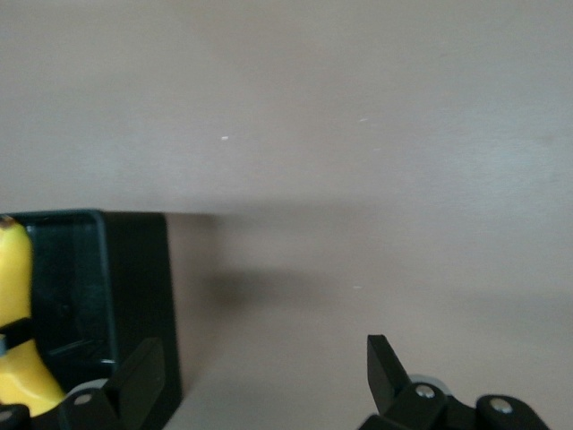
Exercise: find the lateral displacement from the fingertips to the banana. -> 18.9 cm left
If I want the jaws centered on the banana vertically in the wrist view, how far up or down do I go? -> 8.2 cm down
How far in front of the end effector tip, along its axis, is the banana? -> 9.5 cm
